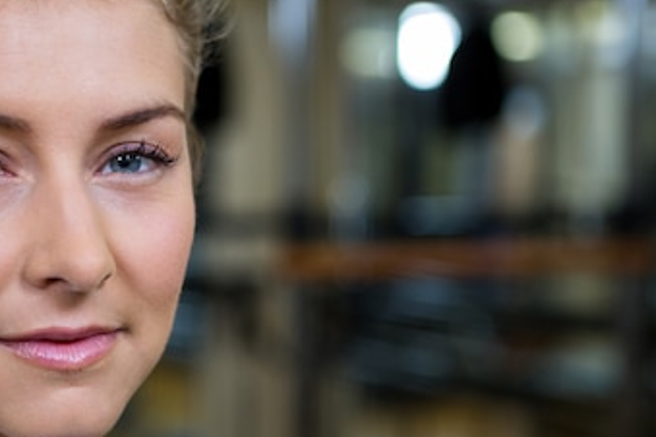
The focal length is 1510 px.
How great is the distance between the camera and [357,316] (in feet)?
14.1

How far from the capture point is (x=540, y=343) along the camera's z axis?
697 cm

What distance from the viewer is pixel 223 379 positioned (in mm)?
5332

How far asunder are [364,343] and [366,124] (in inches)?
67.8

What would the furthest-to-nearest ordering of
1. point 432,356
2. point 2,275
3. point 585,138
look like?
point 585,138 > point 432,356 > point 2,275

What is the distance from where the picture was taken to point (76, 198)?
0.75 metres

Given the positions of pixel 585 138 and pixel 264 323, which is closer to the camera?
pixel 264 323

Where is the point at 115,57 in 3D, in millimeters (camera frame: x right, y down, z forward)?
(-110, -84, 783)

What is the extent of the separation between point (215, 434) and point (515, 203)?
63.1 inches

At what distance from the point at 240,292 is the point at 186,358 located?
2.14 metres

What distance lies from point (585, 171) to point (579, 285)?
641mm

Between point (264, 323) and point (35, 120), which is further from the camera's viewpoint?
point (264, 323)

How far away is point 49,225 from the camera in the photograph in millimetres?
741

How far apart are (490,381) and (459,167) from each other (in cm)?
274

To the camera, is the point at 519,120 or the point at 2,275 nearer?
the point at 2,275

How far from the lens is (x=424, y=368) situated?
5.82 metres

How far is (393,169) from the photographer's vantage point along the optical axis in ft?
24.4

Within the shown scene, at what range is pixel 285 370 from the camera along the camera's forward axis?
16.2ft

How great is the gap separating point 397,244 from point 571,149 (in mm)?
5670

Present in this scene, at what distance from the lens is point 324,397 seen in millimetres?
5280

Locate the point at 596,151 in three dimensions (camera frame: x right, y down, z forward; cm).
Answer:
(142, -35, 813)

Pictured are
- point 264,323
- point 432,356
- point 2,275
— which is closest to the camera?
point 2,275

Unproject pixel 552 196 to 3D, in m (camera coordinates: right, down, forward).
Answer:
(0.93, -0.09, 6.33)
